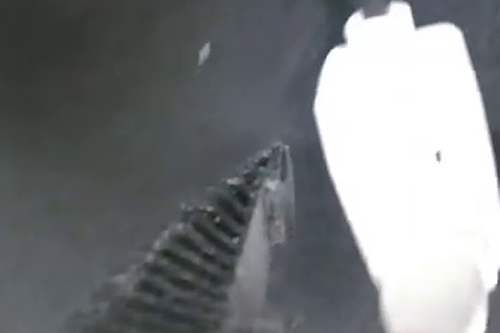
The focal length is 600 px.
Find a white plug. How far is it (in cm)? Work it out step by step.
Position in the image: (399, 111)
Opposite edges: (350, 224), (498, 189)
Size in pixels = sqrt((498 - 350)^2 + (224 - 189)^2) = 152 px
Real size: about 3.1 cm
Distance = focal length * real size / size in pixels = 600 * 3.1 / 152 = 12.2 cm
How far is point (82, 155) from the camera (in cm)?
13.6
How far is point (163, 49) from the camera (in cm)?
12.5
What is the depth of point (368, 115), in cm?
11.6
